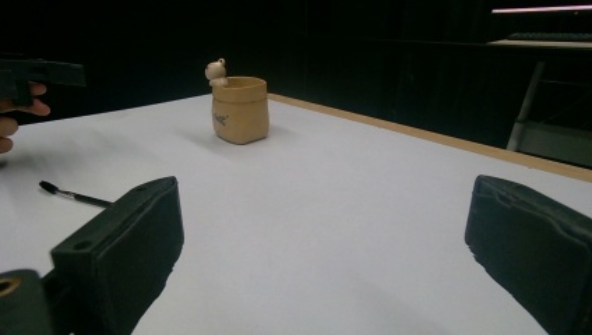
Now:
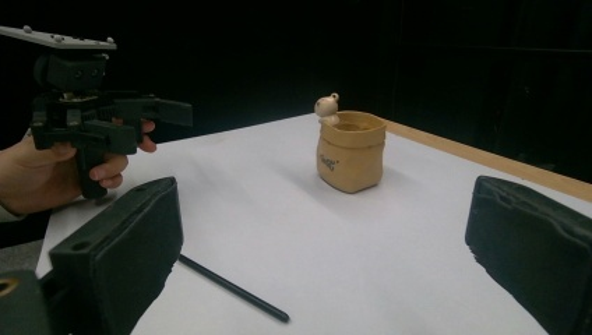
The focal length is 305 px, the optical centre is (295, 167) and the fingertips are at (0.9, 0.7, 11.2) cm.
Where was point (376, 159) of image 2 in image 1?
[260, 113]
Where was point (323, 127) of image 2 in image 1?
[214, 89]
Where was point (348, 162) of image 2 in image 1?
[236, 116]
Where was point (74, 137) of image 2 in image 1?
out of view
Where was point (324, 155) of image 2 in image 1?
[217, 113]
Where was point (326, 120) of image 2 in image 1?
[215, 82]
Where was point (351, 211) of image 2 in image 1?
[242, 156]
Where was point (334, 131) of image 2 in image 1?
[221, 90]
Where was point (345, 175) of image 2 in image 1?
[235, 127]
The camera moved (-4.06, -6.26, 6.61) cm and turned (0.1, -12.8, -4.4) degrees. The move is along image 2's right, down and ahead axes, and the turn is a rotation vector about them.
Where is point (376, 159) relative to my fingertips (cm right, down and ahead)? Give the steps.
Match in image 1: (260, 113)
Lens distortion: small
Corrected for the turn = (260, 113) rotated by (-0.1, 12.8, 4.4) degrees = (333, 114)
Shift in y = 114 - 159 = -45 px
Pixels from centre = 114 - 167 = -53 px
Depth = (focal length · move down - pixels from centre · move ahead) / shift = (305 · (-6.26) - (-53) · 6.61) / (-45) = (-1909.3 - (-350.33)) / (-45) = -1558.97 / (-45) = 34.6 cm
Right of the camera = (x - centre x) · depth / focal length = (376 - 295) · 34.6 / 305 = 9.2 cm
Down from the camera = (y - centre y) · depth / focal length = (159 - 167) · 34.6 / 305 = -0.9 cm
From the fingertips = (right, down, depth) - fingertips = (9.2, -0.9, 34.6) - (0.9, 0.7, 11.2) = (8.3, -1.6, 23.4) cm
Is that point where the fingertips would close? no
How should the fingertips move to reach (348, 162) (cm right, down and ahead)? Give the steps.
Match in image 1: (236, 116)
Lens distortion: small
Corrected for the turn = (236, 116) rotated by (-0.1, 12.8, 4.4) degrees = (309, 116)
Shift in y = 116 - 162 = -46 px
Pixels from centre = 116 - 167 = -51 px
Depth = (focal length · move down - pixels from centre · move ahead) / shift = (305 · (-6.26) - (-51) · 6.61) / (-46) = (-1909.3 - (-337.11)) / (-46) = -1572.19 / (-46) = 34.2 cm
Right of the camera = (x - centre x) · depth / focal length = (348 - 295) · 34.2 / 305 = 5.9 cm
Down from the camera = (y - centre y) · depth / focal length = (162 - 167) · 34.2 / 305 = -0.6 cm
From the fingertips = (right, down, depth) - fingertips = (5.9, -0.6, 34.2) - (0.9, 0.7, 11.2) = (5.0, -1.3, 23.0) cm
Is that point where the fingertips would close? no
